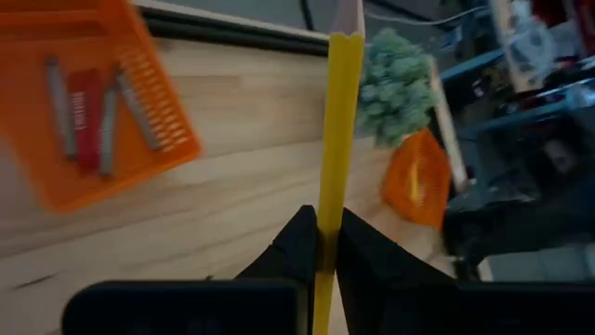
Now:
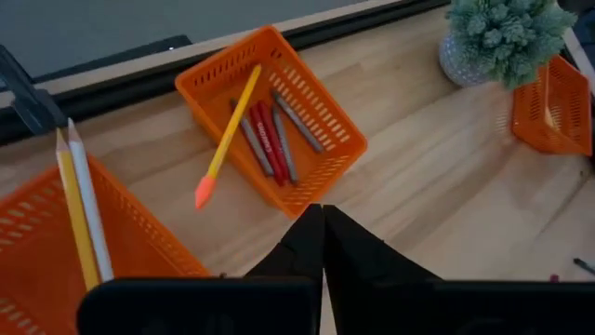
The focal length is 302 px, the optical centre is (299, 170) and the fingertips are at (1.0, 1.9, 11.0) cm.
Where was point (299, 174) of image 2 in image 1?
[116, 169]
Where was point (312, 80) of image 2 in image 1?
[160, 71]
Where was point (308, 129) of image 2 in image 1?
[147, 121]
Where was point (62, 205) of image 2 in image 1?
out of view
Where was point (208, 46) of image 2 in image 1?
out of view
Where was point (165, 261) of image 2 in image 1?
out of view
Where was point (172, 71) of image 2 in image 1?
out of view
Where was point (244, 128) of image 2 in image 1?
[53, 92]
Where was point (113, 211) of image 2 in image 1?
out of view
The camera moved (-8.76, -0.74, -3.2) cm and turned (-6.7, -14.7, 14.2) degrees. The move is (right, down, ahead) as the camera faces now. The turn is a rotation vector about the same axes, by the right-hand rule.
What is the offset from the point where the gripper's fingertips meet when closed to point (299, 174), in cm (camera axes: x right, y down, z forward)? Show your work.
In image 1: (116, 169)
Lens distortion: small
With the camera's turn undone = (116, 169) rotated by (6.7, 14.7, -14.2) degrees = (209, 167)
Shift in x = 209 - 299 = -90 px
Pixels from centre = 209 - 299 = -90 px
Depth = (focal length · move right - pixels from centre · move ahead) / shift = (302 · (-8.76) - (-90) · (-3.2)) / (-90) = (-2645.52 - 288) / (-90) = -2933.52 / (-90) = 32.6 cm
Right of the camera = (x - centre x) · depth / focal length = (299 - 299) · 32.6 / 302 = 0.0 cm
Down from the camera = (y - centre y) · depth / focal length = (174 - 170) · 32.6 / 302 = 0.4 cm
Offset = (right, down, depth) - fingertips = (0.0, 0.4, 32.6) - (1.0, 1.9, 11.0) = (-1.0, -1.5, 21.6) cm
Would the fingertips close on that exact spot? no
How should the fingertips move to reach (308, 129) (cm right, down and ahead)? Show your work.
In image 1: (147, 121)
Lens distortion: small
With the camera's turn undone = (147, 121) rotated by (6.7, 14.7, -14.2) degrees = (222, 118)
Shift in x = 222 - 308 = -86 px
Pixels from centre = 222 - 299 = -77 px
Depth = (focal length · move right - pixels from centre · move ahead) / shift = (302 · (-8.76) - (-77) · (-3.2)) / (-86) = (-2645.52 - 246.4) / (-86) = -2891.92 / (-86) = 33.6 cm
Right of the camera = (x - centre x) · depth / focal length = (308 - 299) · 33.6 / 302 = 1.0 cm
Down from the camera = (y - centre y) · depth / focal length = (129 - 170) · 33.6 / 302 = -4.6 cm
Offset = (right, down, depth) - fingertips = (1.0, -4.6, 33.6) - (1.0, 1.9, 11.0) = (0.0, -6.5, 22.6) cm
Would the fingertips close on that exact spot? no
